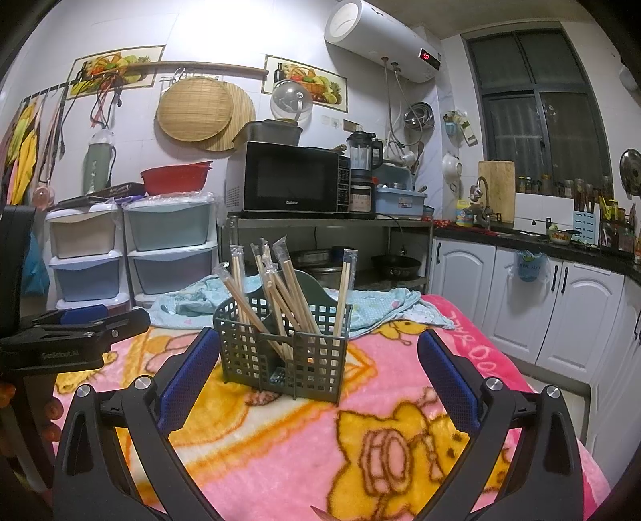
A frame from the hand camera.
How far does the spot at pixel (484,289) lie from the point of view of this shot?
Relative to the camera, the spot at pixel (484,289) sits at a depth of 1150 mm.

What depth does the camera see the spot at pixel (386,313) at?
The spot at pixel (386,313) has a depth from the camera of 553 mm.

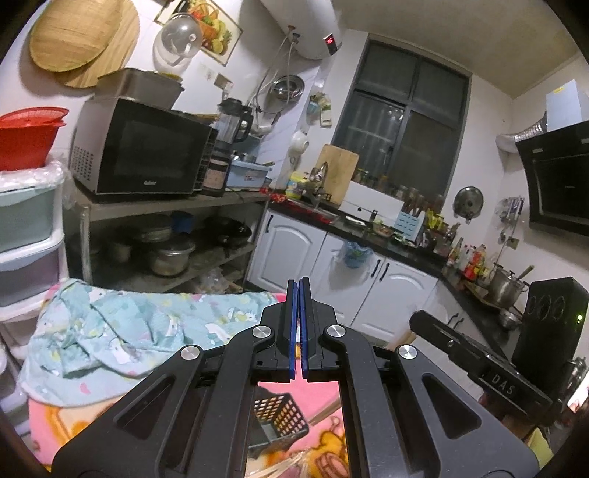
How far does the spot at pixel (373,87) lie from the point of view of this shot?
Relative to the camera, the spot at pixel (373,87) sits at a depth of 1781 mm.

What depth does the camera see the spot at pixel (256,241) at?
The spot at pixel (256,241) has a depth from the camera of 1546 mm.

